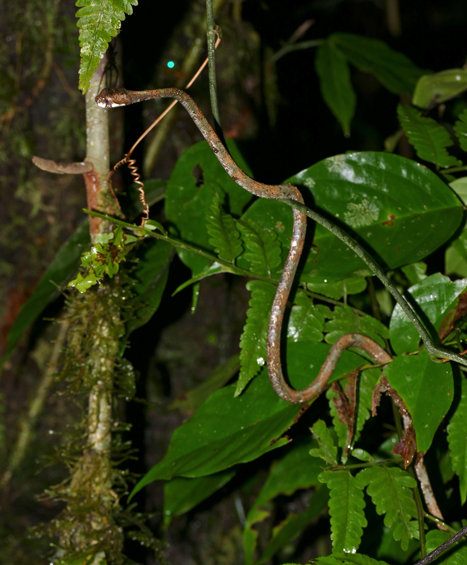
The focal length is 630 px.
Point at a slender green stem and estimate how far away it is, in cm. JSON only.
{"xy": [212, 257], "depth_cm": 30.5}
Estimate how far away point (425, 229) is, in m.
0.312
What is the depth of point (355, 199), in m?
0.314
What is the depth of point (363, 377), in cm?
30.8
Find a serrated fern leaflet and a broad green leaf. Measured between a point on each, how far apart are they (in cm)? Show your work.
Serrated fern leaflet: at (255, 331), depth ~ 29.7 cm
Broad green leaf: at (242, 420), depth ~ 30.6 cm
Difference in the image plane ~ 4.4 cm
Depth difference = 30.6 - 29.7 = 0.9 cm
Total distance = sqrt(difference in the image plane**2 + depth difference**2) = sqrt(4.4**2 + 0.9**2) = 4.5 cm
